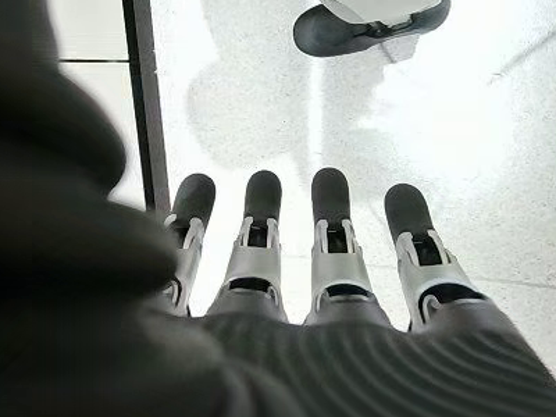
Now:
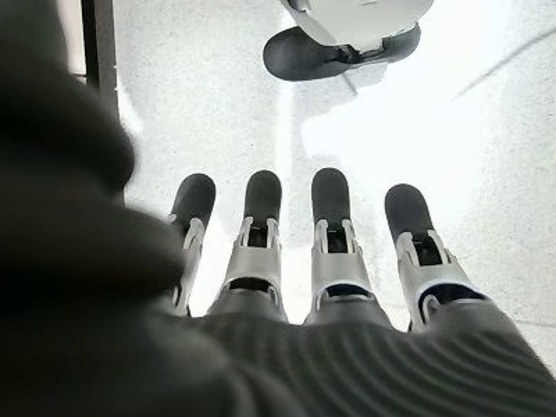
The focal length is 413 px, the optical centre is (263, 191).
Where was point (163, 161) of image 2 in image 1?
[202, 139]
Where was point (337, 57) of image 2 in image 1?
[365, 32]
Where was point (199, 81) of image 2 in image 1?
[233, 61]
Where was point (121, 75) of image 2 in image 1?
[160, 58]
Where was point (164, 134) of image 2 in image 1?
[202, 113]
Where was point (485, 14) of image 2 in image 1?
out of view
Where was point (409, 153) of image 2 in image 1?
[440, 124]
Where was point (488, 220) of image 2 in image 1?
[521, 188]
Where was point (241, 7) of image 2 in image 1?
out of view
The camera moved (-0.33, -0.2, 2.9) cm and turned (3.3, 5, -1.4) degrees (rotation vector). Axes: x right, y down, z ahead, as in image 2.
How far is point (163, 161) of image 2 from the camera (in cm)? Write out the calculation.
In image 1: (202, 139)
Lens distortion: small
With the camera's turn undone = (202, 139) rotated by (-3.3, -5, 1.4) degrees = (166, 160)
Parallax in x = 166 − 163 = 3 px, too small to triangulate
Estimated depth ≈ 61.4 cm
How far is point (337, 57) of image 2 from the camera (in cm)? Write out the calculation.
In image 1: (365, 32)
Lens distortion: small
With the camera's turn undone = (365, 32) rotated by (-3.3, -5, 1.4) degrees = (329, 63)
Parallax in x = 329 − 337 = -8 px, too small to triangulate
Estimated depth ≈ 47.8 cm
